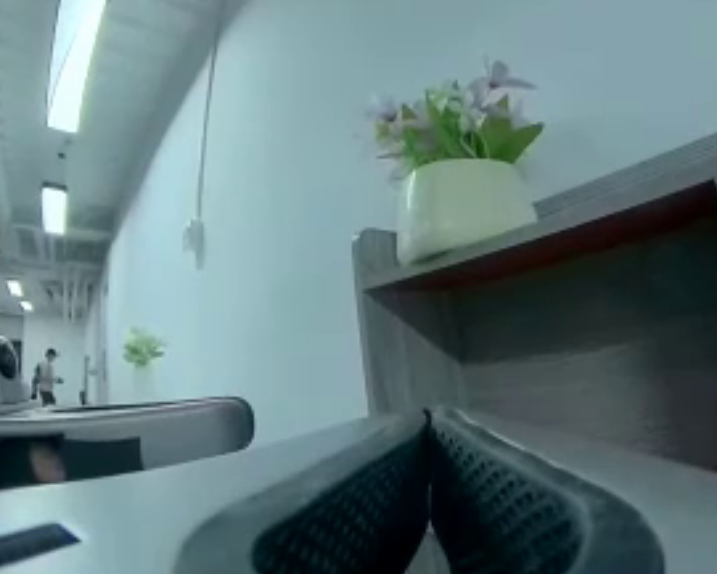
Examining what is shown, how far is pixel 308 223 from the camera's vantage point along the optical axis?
750 mm

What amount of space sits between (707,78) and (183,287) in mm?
1527

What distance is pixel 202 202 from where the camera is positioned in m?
1.321

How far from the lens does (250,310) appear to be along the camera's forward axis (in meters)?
0.942

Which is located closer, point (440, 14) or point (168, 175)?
point (440, 14)

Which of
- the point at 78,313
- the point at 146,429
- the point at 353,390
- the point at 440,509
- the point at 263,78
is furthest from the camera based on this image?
the point at 78,313

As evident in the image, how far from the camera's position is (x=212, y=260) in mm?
1185

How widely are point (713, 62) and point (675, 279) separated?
199 millimetres

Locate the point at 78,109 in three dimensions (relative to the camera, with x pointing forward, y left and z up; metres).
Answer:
(1.892, 1.567, 0.889)

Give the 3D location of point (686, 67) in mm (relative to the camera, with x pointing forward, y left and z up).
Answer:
(245, -287, 190)

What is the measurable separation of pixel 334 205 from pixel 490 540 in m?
0.635

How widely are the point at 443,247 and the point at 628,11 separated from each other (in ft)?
1.029

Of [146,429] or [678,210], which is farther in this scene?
[678,210]

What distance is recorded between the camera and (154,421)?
13.6cm

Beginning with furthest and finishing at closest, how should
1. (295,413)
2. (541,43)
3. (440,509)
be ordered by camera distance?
(295,413) > (541,43) > (440,509)

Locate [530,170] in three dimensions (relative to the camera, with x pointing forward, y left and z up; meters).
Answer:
(0.382, -0.180, 0.121)

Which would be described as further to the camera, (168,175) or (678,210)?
(168,175)

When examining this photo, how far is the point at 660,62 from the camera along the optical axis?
0.865 ft

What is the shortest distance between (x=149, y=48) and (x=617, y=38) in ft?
8.287

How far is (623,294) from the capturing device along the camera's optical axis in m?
0.306

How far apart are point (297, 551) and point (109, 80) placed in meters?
2.993

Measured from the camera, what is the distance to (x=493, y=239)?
0.877 feet

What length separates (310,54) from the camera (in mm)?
798
